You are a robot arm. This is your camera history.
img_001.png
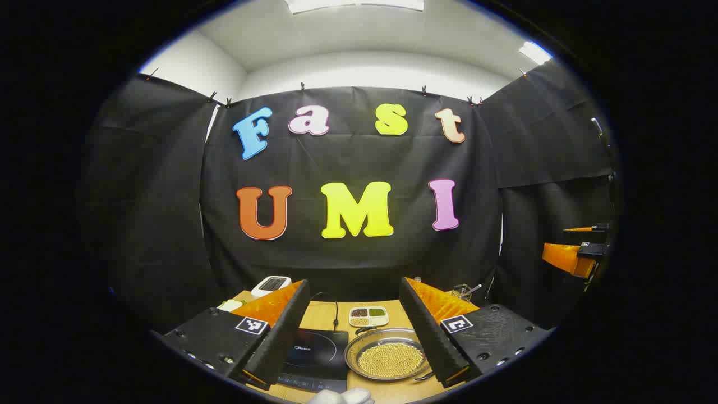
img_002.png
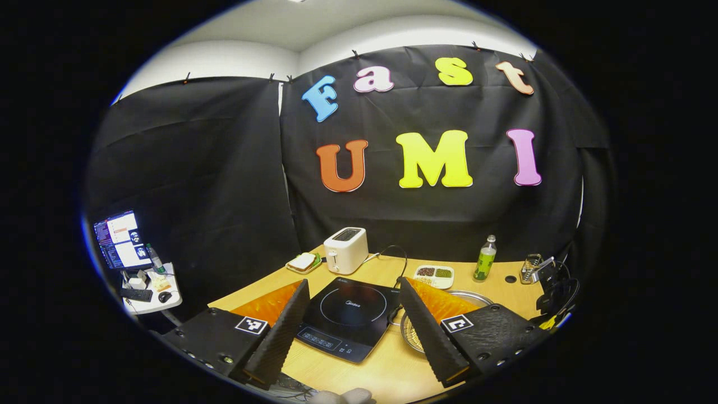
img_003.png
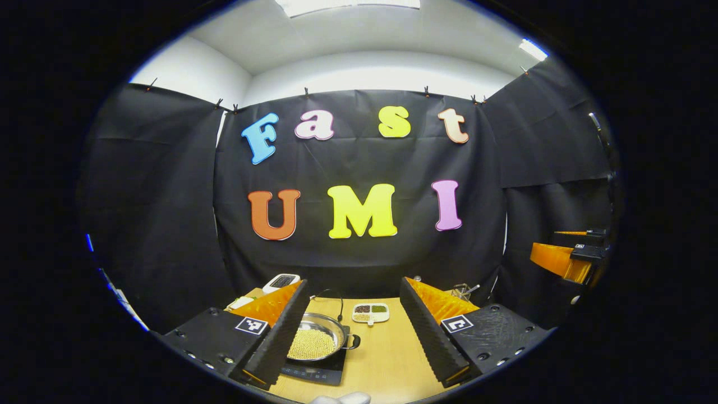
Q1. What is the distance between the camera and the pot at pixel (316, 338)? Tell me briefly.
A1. About 41.7 cm.

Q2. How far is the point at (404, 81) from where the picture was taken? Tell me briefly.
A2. Depth: 89.7 cm.

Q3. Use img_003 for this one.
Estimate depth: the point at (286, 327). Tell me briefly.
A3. Somewhere near 7.4 cm.

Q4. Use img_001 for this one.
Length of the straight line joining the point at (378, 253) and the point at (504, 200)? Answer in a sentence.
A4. I get 82.9 cm.

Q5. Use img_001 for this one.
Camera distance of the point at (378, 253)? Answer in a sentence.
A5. It's about 80.3 cm away.

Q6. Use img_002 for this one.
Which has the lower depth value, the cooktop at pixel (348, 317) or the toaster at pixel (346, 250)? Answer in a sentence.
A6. The cooktop is the nearer one.

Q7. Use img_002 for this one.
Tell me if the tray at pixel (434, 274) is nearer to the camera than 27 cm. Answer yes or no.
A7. No.

